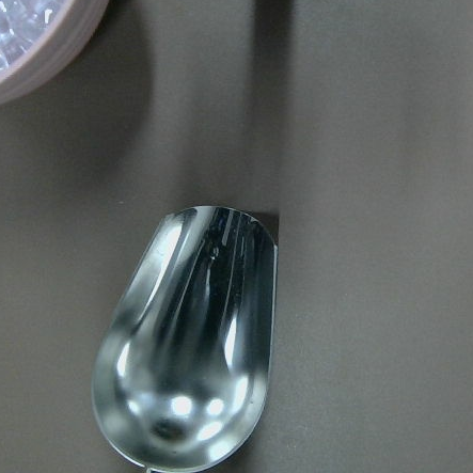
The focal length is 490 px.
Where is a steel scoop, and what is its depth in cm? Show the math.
Pixel: (183, 365)
Edge pixels: (108, 331), (270, 347)
Size in the image = sqrt((270 - 108)^2 + (347 - 331)^2) = 163 px
True size ≈ 9.4 cm
Depth = focal length * true size / size in the image = 490 * 9.4 / 163 = 28.3 cm
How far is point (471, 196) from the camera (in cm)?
30.9
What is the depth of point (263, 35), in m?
0.30
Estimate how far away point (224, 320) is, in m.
0.29
